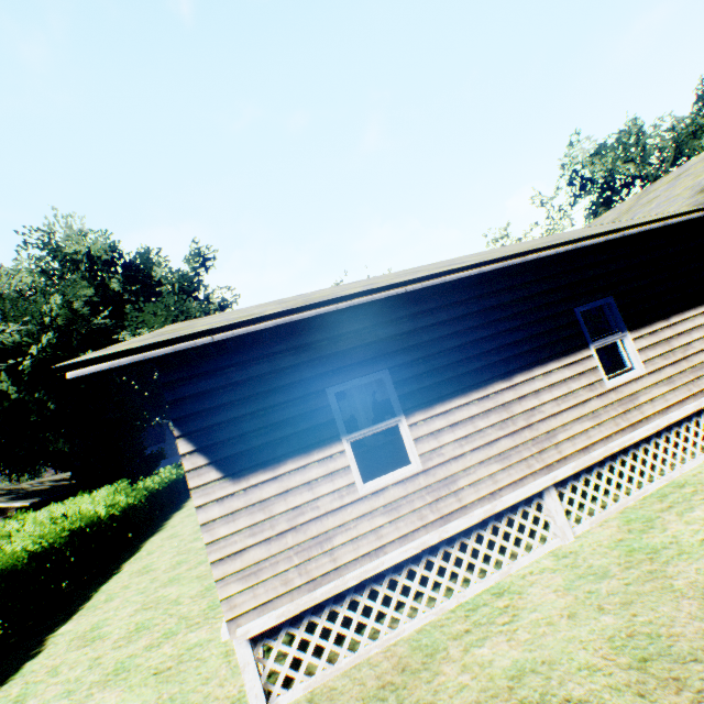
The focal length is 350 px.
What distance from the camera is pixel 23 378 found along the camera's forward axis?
25.7m

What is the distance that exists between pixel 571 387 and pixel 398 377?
3289mm

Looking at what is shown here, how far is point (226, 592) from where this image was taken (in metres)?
4.40

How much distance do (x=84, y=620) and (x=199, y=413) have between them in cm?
934

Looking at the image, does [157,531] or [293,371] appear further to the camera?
[157,531]

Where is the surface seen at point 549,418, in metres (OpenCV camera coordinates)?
(3.40, 1.15, 6.06)

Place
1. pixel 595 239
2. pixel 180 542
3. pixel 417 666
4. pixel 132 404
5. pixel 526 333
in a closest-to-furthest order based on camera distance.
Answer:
pixel 417 666
pixel 595 239
pixel 526 333
pixel 180 542
pixel 132 404

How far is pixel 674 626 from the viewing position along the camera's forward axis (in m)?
3.67

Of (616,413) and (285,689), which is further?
(616,413)

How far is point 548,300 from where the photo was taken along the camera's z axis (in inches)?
259

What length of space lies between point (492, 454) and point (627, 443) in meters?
2.67

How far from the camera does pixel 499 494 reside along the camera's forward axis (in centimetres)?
555

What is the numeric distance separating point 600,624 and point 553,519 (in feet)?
6.01

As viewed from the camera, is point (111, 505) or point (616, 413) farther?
point (111, 505)

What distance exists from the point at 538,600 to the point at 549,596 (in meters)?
0.15

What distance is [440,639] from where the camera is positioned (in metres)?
4.57

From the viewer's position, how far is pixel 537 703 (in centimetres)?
337

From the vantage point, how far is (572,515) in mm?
5879

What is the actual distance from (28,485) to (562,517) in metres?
47.9

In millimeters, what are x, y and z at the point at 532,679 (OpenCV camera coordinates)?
(1862, 3368, 3623)

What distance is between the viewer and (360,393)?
15.7 meters

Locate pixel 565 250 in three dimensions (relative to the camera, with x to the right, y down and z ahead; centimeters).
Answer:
(321, -153, 529)

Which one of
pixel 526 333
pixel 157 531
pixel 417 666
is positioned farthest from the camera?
pixel 157 531
